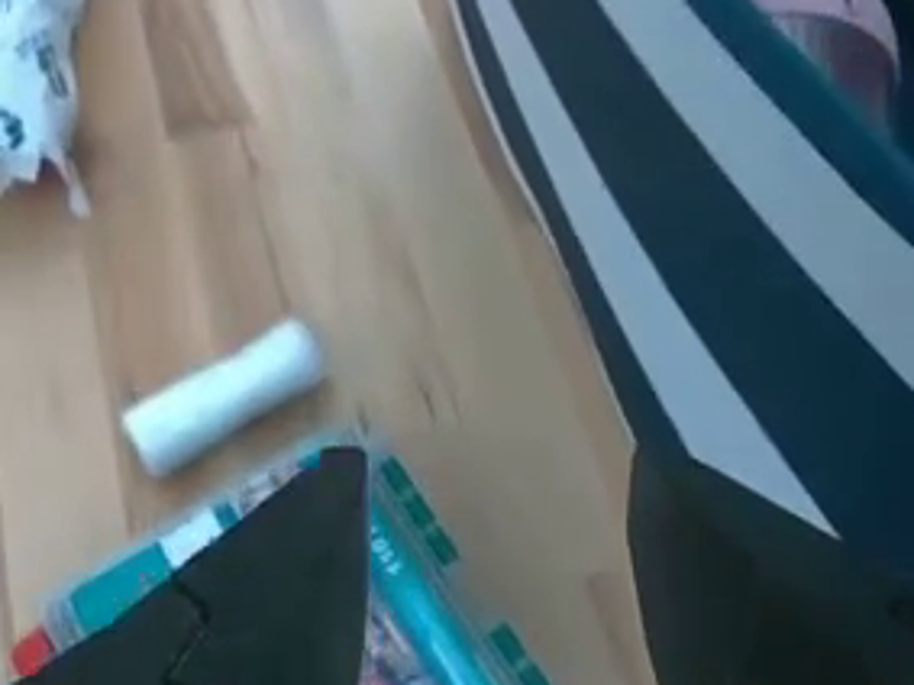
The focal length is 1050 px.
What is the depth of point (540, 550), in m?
0.38
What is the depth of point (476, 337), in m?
0.42
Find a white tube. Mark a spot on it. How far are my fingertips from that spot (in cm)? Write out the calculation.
Where the fingertips would meet: pixel (502, 487), depth ≈ 10.9 cm
White tube: pixel (185, 418), depth ≈ 37.8 cm
Ahead = object depth - fingertip depth = 37.8 - 10.9 = 26.9 cm
Right of the fingertips ≈ -8.8 cm
Down from the fingertips ≈ 2.1 cm
Distance = √(ahead² + right² + down²) = √(26.9² + (-8.8)² + 2.1²) = 28.4 cm
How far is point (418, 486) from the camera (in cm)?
39.1
